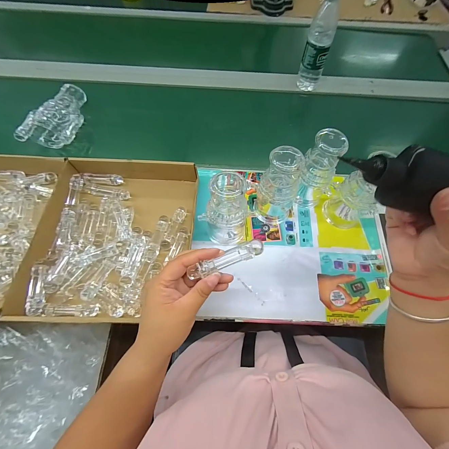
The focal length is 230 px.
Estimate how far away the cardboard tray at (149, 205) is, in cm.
44.9
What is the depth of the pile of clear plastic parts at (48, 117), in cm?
56.7
